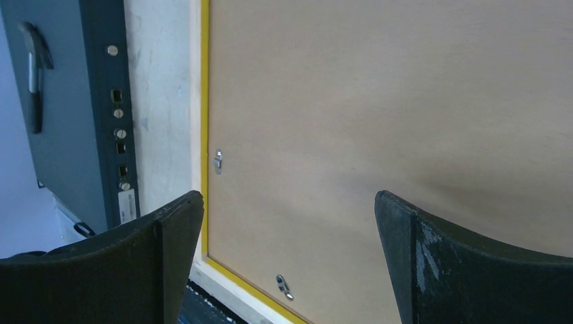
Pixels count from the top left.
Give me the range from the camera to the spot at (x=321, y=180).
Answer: 0.209 m
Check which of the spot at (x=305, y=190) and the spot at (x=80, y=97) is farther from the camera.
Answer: the spot at (x=80, y=97)
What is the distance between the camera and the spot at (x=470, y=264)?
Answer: 0.071 m
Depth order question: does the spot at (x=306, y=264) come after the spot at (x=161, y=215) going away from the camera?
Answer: yes
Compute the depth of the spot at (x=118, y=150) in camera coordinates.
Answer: 0.353 m
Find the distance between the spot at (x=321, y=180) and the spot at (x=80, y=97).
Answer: 0.303 m
